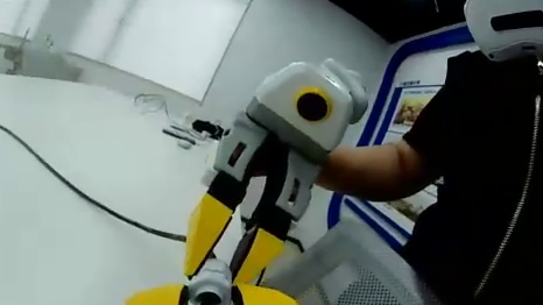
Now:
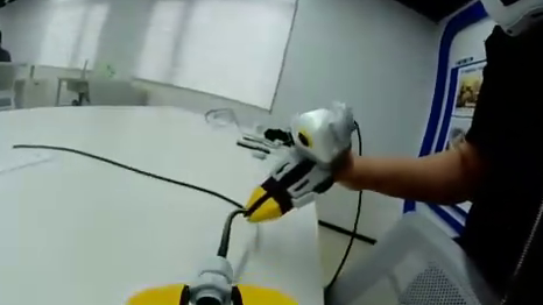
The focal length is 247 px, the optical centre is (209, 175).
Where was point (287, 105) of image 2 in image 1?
[219, 99]
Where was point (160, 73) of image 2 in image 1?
[97, 51]
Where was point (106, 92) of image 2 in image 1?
[39, 64]
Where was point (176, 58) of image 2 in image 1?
[117, 38]
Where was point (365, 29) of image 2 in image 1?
[313, 38]
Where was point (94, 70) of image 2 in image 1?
[34, 40]
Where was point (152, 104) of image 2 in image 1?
[83, 81]
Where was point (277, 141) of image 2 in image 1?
[205, 133]
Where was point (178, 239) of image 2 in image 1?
[89, 229]
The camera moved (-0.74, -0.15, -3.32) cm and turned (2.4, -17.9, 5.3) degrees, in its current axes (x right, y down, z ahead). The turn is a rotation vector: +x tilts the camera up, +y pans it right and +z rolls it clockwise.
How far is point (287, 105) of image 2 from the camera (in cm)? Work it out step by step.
In image 1: (219, 99)
Lens distortion: small
Corrected for the turn = (219, 99) rotated by (-2.4, 17.9, -5.3) degrees = (292, 102)
Shift in x = 292 - 287 = 5 px, too small to triangulate
Depth by eye ≈ 216.3 cm
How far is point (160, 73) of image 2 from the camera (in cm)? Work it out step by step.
In image 1: (97, 51)
Lens distortion: too large to triangulate
Depth by eye ≈ 253.4 cm
